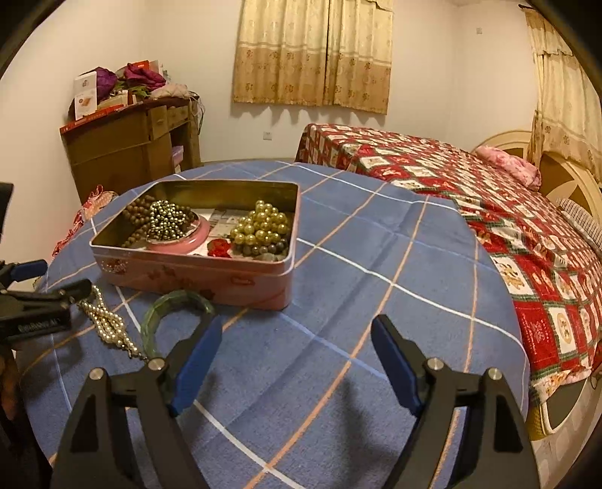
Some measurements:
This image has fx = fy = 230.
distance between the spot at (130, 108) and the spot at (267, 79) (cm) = 135.2
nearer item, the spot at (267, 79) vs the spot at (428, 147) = spot at (428, 147)
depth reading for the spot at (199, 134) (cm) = 186.3
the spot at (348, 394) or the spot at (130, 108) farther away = spot at (130, 108)
